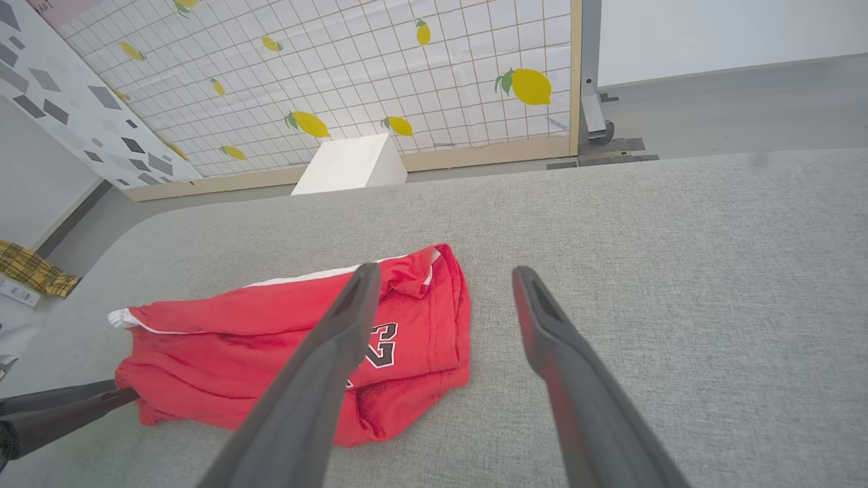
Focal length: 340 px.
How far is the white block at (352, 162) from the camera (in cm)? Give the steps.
True size ≈ 24.9 cm
Edge pixels: (307, 167), (399, 157)
Apparent size = √((399 - 307)² + (167 - 157)²) = 93 px
Depth = focal length × true size / apparent size = 340 × 24.9 / 93 = 91.0 cm
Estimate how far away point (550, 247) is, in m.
0.27
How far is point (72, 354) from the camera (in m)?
0.36
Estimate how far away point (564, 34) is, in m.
0.63
